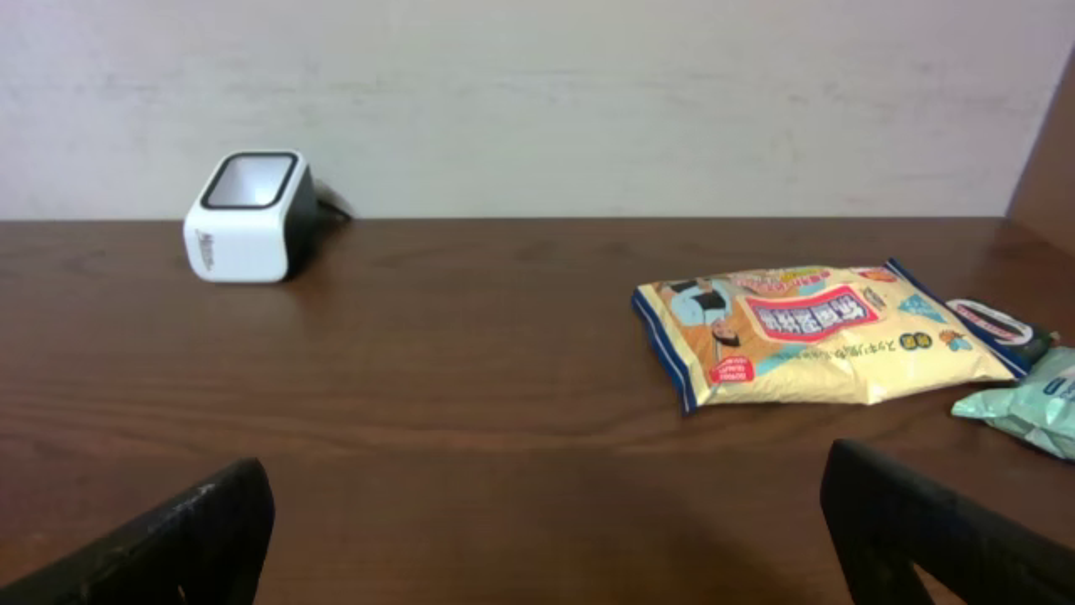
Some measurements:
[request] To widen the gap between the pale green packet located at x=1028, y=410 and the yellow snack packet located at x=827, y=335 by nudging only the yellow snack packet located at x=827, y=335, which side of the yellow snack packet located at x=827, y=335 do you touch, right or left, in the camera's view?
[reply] right
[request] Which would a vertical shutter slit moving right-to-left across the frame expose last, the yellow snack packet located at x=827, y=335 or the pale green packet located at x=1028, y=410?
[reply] the yellow snack packet
